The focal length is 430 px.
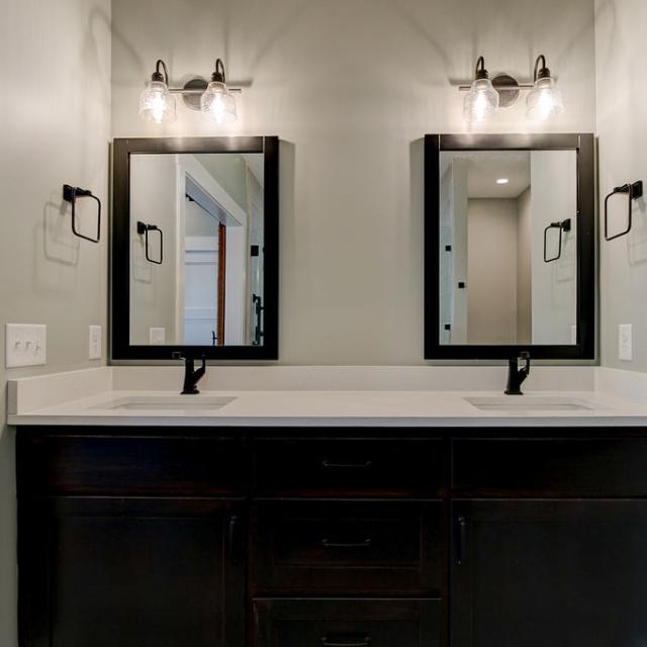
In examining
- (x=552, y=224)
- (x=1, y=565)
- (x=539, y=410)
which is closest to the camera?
(x=1, y=565)

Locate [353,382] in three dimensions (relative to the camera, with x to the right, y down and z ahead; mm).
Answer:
(120, 239, 1749)

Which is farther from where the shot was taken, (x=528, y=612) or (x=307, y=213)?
(x=307, y=213)

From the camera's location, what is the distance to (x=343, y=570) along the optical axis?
1241mm

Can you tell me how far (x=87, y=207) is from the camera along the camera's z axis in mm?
1637

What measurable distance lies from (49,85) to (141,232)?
575mm

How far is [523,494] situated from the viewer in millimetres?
1238

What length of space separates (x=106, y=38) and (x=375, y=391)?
1801 millimetres

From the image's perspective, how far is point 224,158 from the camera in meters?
1.79

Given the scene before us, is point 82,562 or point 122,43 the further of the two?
point 122,43

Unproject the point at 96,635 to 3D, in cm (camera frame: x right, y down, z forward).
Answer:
(-65, 90, 125)

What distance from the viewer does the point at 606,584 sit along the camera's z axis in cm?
123

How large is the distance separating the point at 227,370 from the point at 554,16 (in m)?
1.97

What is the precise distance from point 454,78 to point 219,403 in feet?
5.29

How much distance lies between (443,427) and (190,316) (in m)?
1.10

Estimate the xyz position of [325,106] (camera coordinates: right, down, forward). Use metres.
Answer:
(0.01, -0.90, 1.80)

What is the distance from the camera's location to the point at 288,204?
5.89 feet

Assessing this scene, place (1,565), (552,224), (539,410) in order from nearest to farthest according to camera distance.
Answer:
(1,565)
(539,410)
(552,224)

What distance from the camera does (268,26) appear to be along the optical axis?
180 cm

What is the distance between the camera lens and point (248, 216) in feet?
5.82

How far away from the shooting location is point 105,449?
126 centimetres

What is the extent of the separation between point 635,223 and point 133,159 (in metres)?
1.94

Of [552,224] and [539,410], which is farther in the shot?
[552,224]
